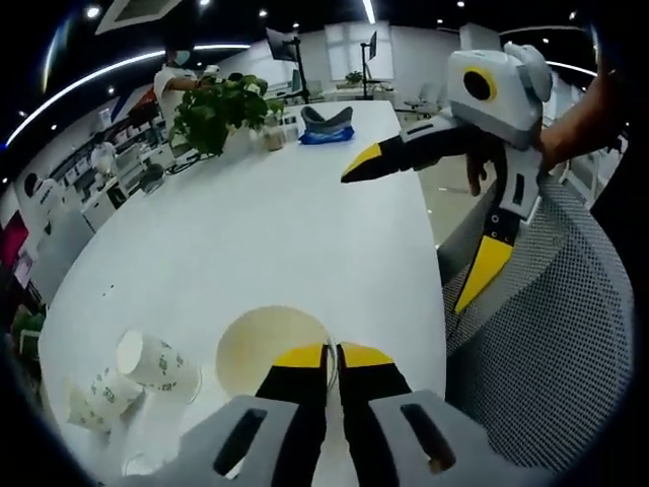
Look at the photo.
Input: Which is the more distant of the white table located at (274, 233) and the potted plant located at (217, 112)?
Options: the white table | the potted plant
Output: the potted plant
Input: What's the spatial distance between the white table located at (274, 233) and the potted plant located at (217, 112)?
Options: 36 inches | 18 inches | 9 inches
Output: 18 inches
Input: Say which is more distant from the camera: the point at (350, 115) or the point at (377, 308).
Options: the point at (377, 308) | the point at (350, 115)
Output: the point at (350, 115)
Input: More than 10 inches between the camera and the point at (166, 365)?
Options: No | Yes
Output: No
